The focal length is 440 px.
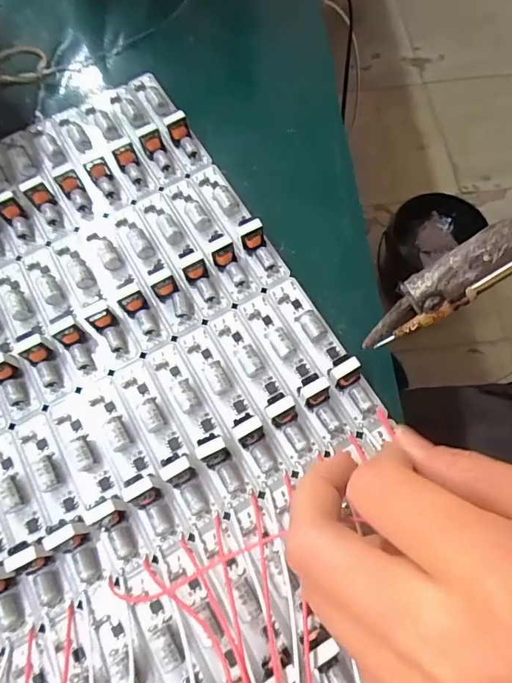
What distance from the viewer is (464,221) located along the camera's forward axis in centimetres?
92.7

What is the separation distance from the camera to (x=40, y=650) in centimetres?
15.2

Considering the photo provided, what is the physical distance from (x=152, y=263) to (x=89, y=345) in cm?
4.8

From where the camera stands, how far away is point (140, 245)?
20.4 centimetres

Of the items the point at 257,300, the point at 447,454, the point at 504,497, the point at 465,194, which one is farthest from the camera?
the point at 465,194

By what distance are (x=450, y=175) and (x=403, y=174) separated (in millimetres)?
122

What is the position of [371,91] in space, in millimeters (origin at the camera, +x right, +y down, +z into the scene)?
(336, -727, 1315)

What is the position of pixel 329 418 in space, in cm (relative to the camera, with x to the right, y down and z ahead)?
(2.9, 3.0, 17.0)

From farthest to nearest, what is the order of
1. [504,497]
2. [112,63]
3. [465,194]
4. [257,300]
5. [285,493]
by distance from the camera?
[465,194]
[112,63]
[257,300]
[285,493]
[504,497]

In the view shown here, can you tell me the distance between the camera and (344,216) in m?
0.216

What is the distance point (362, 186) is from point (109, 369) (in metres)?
1.064

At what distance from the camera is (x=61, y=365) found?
0.192 m

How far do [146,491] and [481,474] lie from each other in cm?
11.3

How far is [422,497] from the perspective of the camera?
0.109 meters

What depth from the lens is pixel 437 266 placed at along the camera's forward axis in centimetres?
14.2

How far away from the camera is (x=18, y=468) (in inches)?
6.93

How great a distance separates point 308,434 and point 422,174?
1.147 m

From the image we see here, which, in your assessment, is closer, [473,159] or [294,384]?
[294,384]

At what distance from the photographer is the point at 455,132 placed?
48.31 inches

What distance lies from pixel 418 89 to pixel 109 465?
1459 mm

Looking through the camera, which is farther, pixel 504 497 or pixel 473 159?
pixel 473 159

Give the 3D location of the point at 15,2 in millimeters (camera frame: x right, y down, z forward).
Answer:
(-155, -218, 303)

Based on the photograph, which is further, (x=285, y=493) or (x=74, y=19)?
(x=74, y=19)
